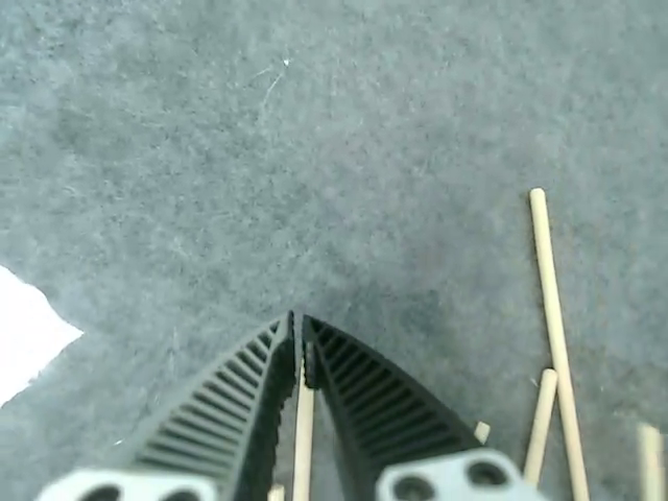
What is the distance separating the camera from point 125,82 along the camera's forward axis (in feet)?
0.521

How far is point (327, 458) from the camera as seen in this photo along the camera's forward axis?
17.1 cm

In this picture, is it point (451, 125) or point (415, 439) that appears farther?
point (451, 125)

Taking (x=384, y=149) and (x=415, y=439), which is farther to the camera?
(x=384, y=149)

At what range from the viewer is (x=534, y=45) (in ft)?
0.661

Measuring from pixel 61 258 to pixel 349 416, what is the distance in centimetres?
11.2

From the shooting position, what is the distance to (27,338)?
148mm

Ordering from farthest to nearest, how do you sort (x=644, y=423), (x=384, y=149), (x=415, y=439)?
1. (x=644, y=423)
2. (x=384, y=149)
3. (x=415, y=439)

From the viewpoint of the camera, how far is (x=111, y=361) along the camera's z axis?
0.505ft

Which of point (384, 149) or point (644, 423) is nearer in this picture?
point (384, 149)

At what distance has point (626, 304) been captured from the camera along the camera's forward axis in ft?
0.685

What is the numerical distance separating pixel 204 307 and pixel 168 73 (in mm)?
81

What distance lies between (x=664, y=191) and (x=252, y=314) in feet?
0.637

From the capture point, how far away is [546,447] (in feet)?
0.640

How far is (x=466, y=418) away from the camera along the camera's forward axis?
18.7 cm

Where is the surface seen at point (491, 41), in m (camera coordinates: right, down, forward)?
(0.066, -0.087, 0.196)

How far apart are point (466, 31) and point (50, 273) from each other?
0.179 meters

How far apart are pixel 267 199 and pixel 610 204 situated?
0.151 metres

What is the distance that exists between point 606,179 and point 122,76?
0.654 feet

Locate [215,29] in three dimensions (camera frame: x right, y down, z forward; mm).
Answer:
(-41, -78, 167)

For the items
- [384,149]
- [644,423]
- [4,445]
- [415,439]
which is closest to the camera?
[415,439]

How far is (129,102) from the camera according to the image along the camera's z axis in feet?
0.521

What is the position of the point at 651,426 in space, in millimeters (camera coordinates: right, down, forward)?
(143, 78, 210)
